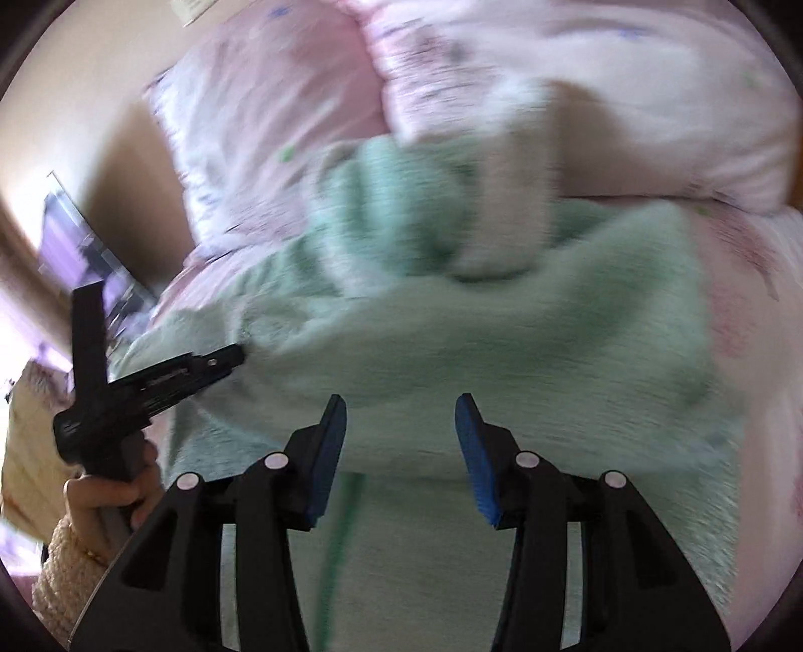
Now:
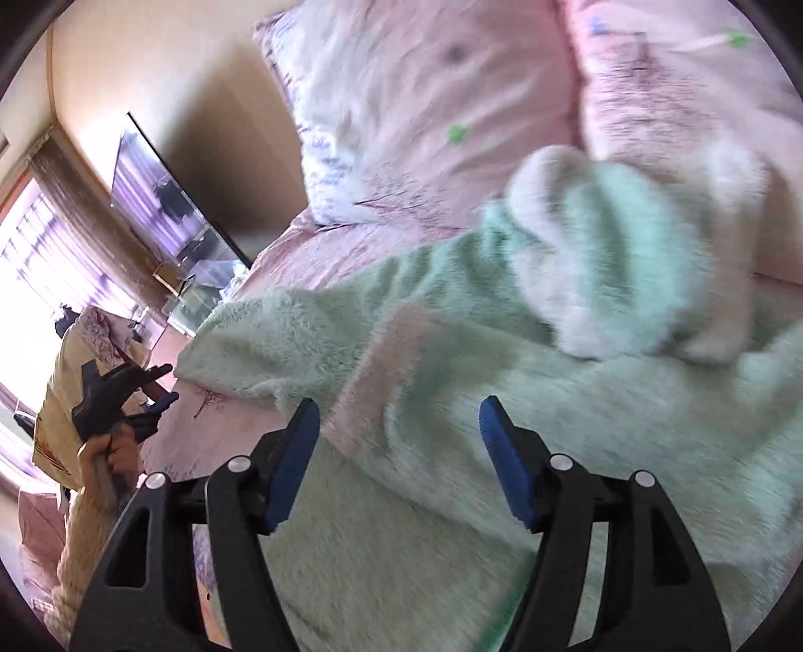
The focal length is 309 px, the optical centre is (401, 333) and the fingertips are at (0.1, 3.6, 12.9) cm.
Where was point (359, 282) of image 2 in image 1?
[224, 293]
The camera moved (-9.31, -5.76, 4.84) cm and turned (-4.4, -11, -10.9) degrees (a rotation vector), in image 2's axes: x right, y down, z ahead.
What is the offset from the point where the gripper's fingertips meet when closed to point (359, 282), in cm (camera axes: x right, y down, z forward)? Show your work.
In image 1: (224, 293)
Lens distortion: too large to triangulate
Depth ~ 29.6 cm
Right of the camera = (x - centre x) * depth / focal length = (359 - 401) * 29.6 / 309 = -4.0 cm
Down from the camera = (y - centre y) * depth / focal length = (282 - 333) * 29.6 / 309 = -4.9 cm
From the fingertips = (right, down, depth) - fingertips = (-4.0, -4.9, 29.6) - (0.1, 3.6, 12.9) = (-4.1, -8.5, 16.7) cm
If I closed now, would that point be between the fingertips? no
